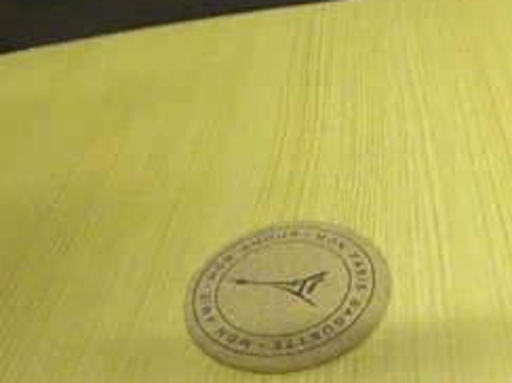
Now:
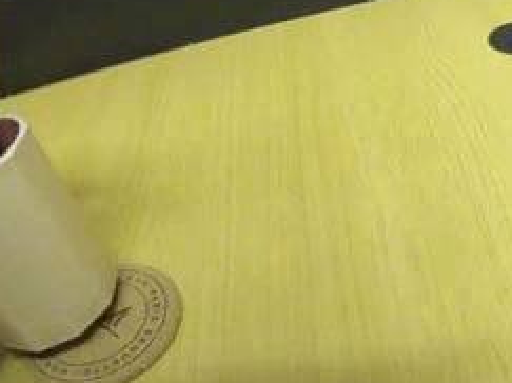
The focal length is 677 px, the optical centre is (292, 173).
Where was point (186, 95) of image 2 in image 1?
[353, 48]
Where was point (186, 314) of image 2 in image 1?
[387, 283]
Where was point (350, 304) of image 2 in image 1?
out of view
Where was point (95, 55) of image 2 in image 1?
out of view
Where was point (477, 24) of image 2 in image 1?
out of view
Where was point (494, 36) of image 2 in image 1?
out of view
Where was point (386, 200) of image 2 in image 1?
out of view
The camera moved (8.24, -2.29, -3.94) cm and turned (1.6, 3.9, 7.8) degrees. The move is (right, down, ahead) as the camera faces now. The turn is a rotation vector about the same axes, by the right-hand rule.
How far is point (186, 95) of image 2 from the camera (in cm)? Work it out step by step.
In image 1: (353, 48)
Lens distortion: too large to triangulate
Estimated depth: about 52.9 cm
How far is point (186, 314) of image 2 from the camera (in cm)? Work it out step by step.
In image 1: (387, 283)
Lens distortion: too large to triangulate
Estimated depth: about 33.0 cm
